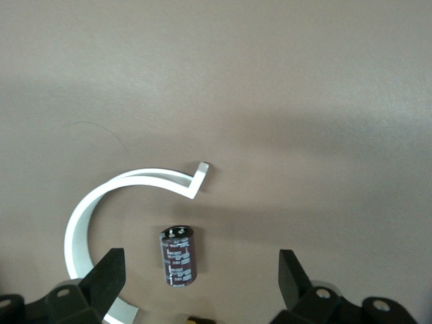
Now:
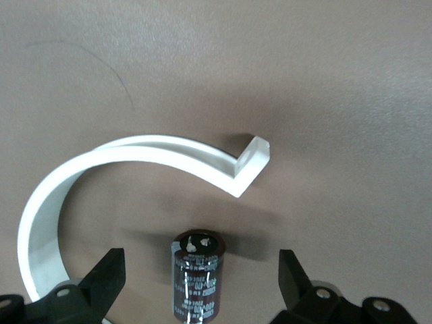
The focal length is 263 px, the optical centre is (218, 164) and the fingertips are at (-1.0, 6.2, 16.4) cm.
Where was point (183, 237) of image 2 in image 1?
[167, 230]
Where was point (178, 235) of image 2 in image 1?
[165, 230]
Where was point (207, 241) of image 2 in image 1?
[182, 231]
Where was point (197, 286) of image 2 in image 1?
[177, 257]
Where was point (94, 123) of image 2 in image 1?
[106, 167]
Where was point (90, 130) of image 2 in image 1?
[103, 171]
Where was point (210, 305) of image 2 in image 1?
[188, 271]
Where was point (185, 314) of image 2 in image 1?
[173, 279]
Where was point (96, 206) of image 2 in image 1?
[111, 219]
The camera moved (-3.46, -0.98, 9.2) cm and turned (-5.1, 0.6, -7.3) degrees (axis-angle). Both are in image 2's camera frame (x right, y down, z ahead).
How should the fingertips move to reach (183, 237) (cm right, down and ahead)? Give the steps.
Same point in image 1: (167, 230)
Lens distortion: small
Corrected for the turn = (167, 230) rotated by (5.1, -0.6, 7.3) degrees = (159, 199)
Parallax in y = 199 - 237 = -38 px
Pixels from centre = 199 - 164 = 35 px
Depth = (focal length * move down - pixels from centre * move ahead) / parallax = (263 * (-0.98) - 35 * 9.2) / (-38) = (-257.74 - 322) / (-38) = -579.74 / (-38) = 15.3 cm
Right of the camera = (x - centre x) * depth / focal length = (183 - 218) * 15.3 / 263 = -2.0 cm
Down from the camera = (y - centre y) * depth / focal length = (237 - 164) * 15.3 / 263 = 4.2 cm
Offset = (right, down, depth) - fingertips = (-2.0, 4.2, 15.3) - (-1.0, 6.2, 16.4) = (-1.0, -2.0, -1.1) cm
Between the fingers? no
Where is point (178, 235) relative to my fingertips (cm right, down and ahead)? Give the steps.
Same point in image 1: (165, 230)
Lens distortion: small
Corrected for the turn = (165, 230) rotated by (5.1, -0.6, 7.3) degrees = (157, 199)
Parallax in y = 199 - 235 = -36 px
Pixels from centre = 199 - 164 = 35 px
Depth = (focal length * move down - pixels from centre * move ahead) / parallax = (263 * (-0.98) - 35 * 9.2) / (-36) = (-257.74 - 322) / (-36) = -579.74 / (-36) = 16.1 cm
Right of the camera = (x - centre x) * depth / focal length = (178 - 218) * 16.1 / 263 = -2.4 cm
Down from the camera = (y - centre y) * depth / focal length = (235 - 164) * 16.1 / 263 = 4.3 cm
Offset = (right, down, depth) - fingertips = (-2.4, 4.3, 16.1) - (-1.0, 6.2, 16.4) = (-1.4, -1.9, -0.3) cm
Between the fingers? no
